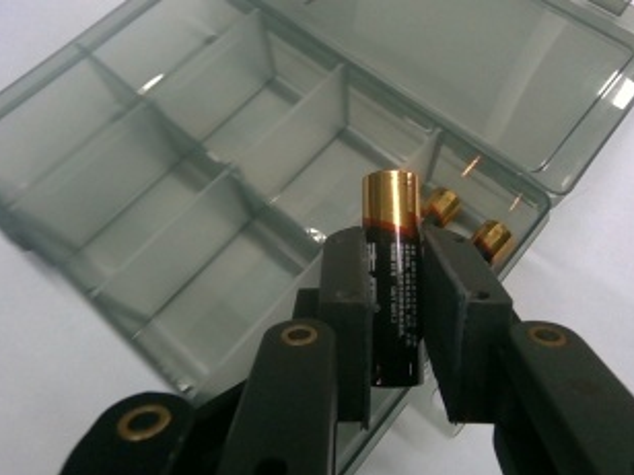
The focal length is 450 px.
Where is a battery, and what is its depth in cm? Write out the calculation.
Location: (390, 221)
Edge pixels: (389, 171), (397, 385)
Span in pixels = sqrt((397 - 389)^2 + (385 - 171)^2) = 214 px
Actual span: about 4.9 cm
Depth = focal length * actual span / span in pixels = 450 * 4.9 / 214 = 10.3 cm
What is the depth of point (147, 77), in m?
0.224
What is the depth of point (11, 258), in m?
0.200
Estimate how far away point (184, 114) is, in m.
0.197
